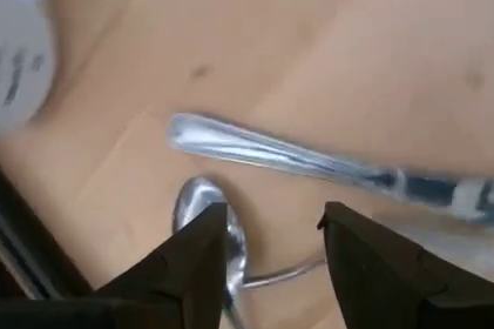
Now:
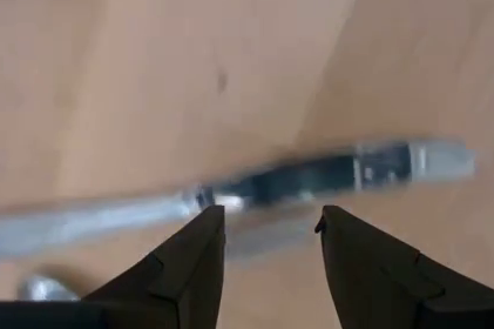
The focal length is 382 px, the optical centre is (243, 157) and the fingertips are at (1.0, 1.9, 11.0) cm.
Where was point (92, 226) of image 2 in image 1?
[270, 159]
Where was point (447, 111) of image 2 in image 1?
out of view
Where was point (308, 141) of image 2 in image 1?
out of view
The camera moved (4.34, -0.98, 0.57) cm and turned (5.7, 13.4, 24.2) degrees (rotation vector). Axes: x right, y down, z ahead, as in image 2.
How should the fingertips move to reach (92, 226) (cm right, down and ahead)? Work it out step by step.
Match in image 1: (270, 159)
Lens distortion: small
Without the rotation = (270, 159) rotated by (-5.7, -13.4, -24.2) degrees = (189, 204)
Parallax in x = 189 - 92 = 97 px
Pixels from centre = 189 - 243 = -54 px
Depth = (focal length * move right - pixels from centre * move ahead) / parallax = (382 * 4.34 - (-54) * 0.57) / 97 = (1657.88 - (-30.78)) / 97 = 1688.66 / 97 = 17.4 cm
Right of the camera = (x - centre x) * depth / focal length = (92 - 243) * 17.4 / 382 = -6.9 cm
Down from the camera = (y - centre y) * depth / focal length = (226 - 157) * 17.4 / 382 = 3.1 cm
Offset = (right, down, depth) - fingertips = (-6.9, 3.1, 17.4) - (1.0, 1.9, 11.0) = (-7.9, 1.2, 6.4) cm
Is that point where the fingertips would close? no
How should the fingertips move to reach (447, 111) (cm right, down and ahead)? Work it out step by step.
Match in image 1: out of view, so can't triangulate
Depth ≈ 14.6 cm
Right of the camera = (x - centre x) * depth / focal length = (447 - 243) * 14.6 / 382 = 7.8 cm
Down from the camera = (y - centre y) * depth / focal length = (111 - 157) * 14.6 / 382 = -1.8 cm
Offset = (right, down, depth) - fingertips = (7.8, -1.8, 14.6) - (1.0, 1.9, 11.0) = (6.8, -3.7, 3.6) cm
Is that point where the fingertips would close? no
